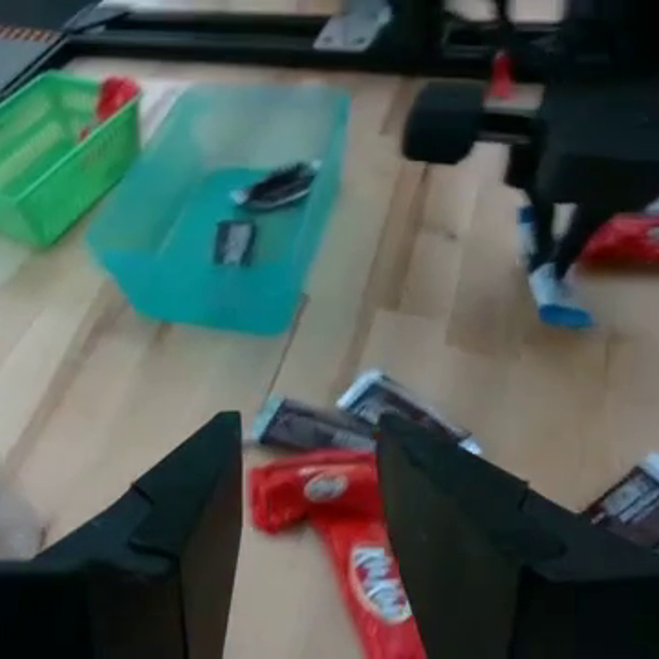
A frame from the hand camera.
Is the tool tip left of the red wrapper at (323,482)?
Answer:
yes
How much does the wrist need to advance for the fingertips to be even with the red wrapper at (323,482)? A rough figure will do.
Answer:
5 inches
